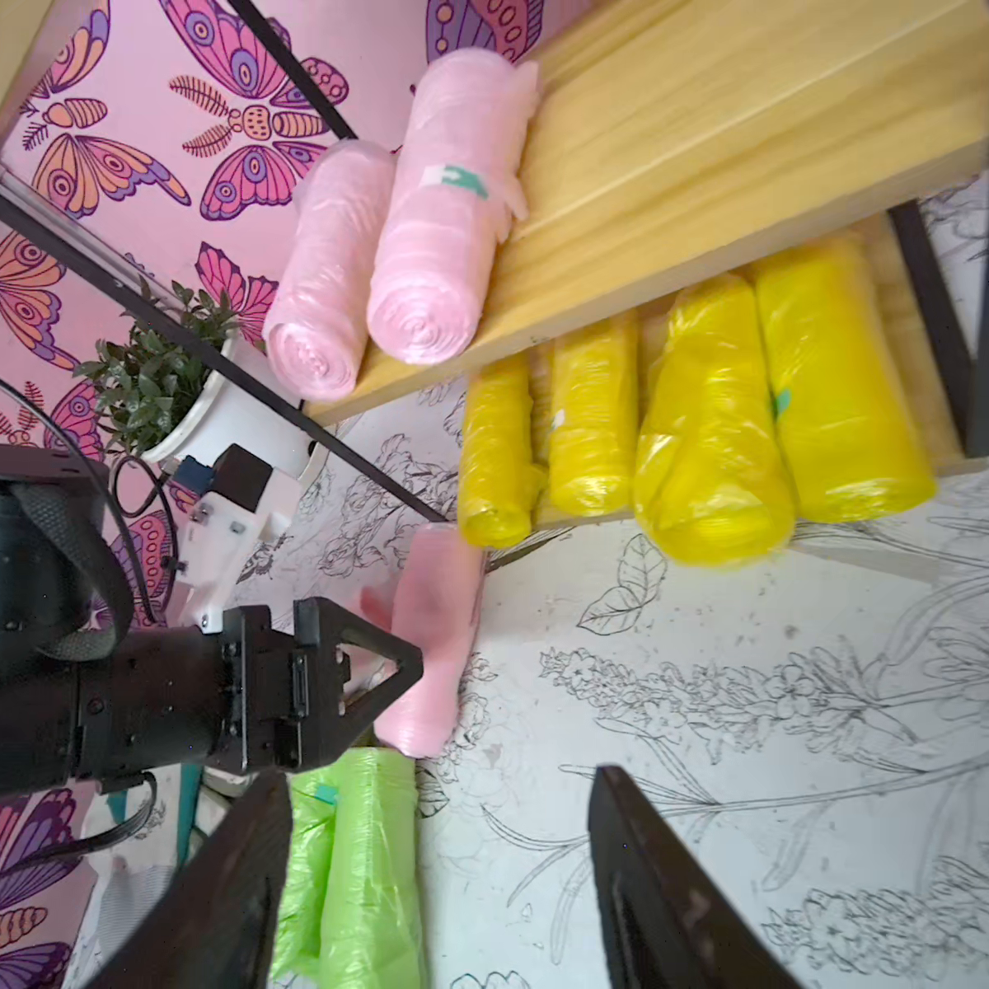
Query: Would turning the camera right reduce the error in centring the yellow roll located at (843,420)?
Result: Yes.
Query: To slide the yellow roll located at (843,420) until it touches the stray pink roll located at (459,200), which way, right or left, must the yellow roll located at (843,420) be pushed as seen in the image?
Result: Left.
